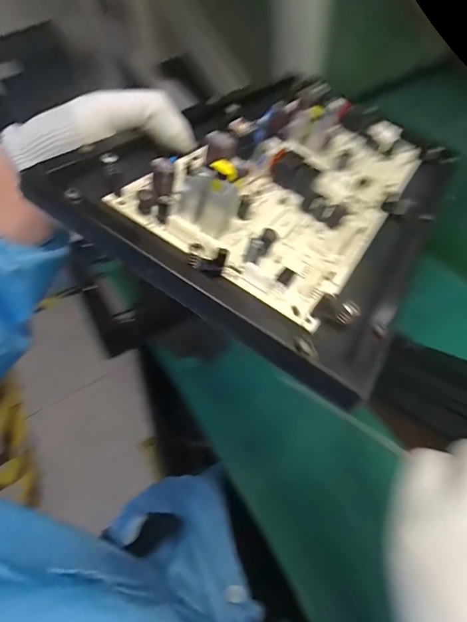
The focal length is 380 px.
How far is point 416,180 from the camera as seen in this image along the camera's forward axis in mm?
323

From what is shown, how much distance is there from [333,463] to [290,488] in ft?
0.150

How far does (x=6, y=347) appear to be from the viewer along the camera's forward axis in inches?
12.00

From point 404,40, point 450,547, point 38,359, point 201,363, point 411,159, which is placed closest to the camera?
point 450,547

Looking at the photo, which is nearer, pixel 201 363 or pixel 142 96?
pixel 142 96

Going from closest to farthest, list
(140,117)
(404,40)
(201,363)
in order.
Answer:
1. (140,117)
2. (201,363)
3. (404,40)

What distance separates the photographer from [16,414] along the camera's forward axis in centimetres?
125.2

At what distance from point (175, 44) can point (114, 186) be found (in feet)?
2.623

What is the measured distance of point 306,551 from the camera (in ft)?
1.067

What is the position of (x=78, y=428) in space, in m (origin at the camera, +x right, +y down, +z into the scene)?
(-0.503, 0.382, 1.246)

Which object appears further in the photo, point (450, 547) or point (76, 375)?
point (76, 375)

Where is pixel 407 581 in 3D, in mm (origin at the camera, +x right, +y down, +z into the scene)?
(70, 108, 153)

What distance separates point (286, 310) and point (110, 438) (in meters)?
1.194

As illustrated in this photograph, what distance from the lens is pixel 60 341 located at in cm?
122.8

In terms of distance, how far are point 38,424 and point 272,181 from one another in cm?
127.1

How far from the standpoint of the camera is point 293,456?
35.7 cm

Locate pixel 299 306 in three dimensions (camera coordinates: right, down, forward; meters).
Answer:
(0.033, -0.002, 0.191)

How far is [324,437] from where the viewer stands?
0.357 meters

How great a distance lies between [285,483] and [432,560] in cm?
21.1

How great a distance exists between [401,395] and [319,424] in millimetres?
81

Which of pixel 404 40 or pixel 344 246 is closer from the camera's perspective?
pixel 344 246

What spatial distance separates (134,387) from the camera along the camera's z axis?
4.047 ft

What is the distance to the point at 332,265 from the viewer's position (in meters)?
0.218
